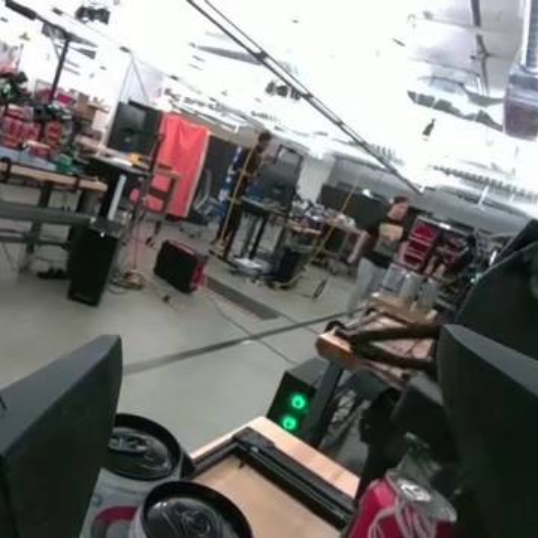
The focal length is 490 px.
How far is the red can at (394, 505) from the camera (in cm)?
34.5
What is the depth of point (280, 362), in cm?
376.5
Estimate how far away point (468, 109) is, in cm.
480.0
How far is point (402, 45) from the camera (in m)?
4.633
